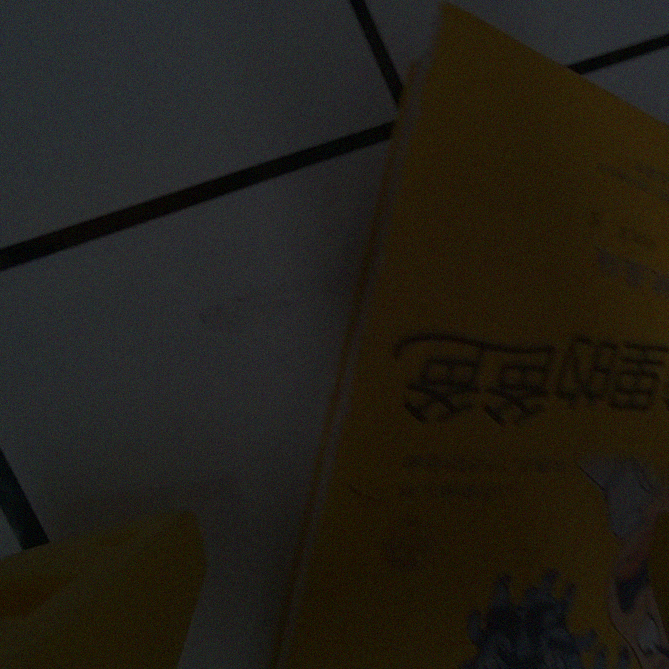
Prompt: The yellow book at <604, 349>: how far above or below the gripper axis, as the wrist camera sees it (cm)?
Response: It's 1.7cm up.

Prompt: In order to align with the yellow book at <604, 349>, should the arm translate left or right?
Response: Right, judging by the image.

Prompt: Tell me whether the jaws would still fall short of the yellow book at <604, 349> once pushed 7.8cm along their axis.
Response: No.

